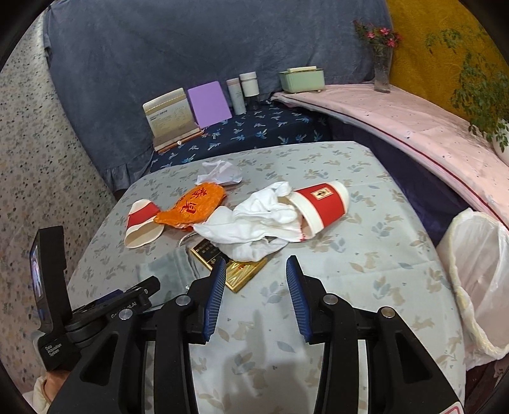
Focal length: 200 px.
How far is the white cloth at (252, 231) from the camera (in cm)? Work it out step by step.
True span ≈ 6.9 cm
Opposite edges: (240, 203), (263, 256)
Apparent span = sqrt((263 - 240)^2 + (256 - 203)^2) = 58 px
Depth = focal length * true span / apparent span = 200 * 6.9 / 58 = 23.8 cm
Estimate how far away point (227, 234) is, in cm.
22.3
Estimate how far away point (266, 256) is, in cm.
24.4
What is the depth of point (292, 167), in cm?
37.4
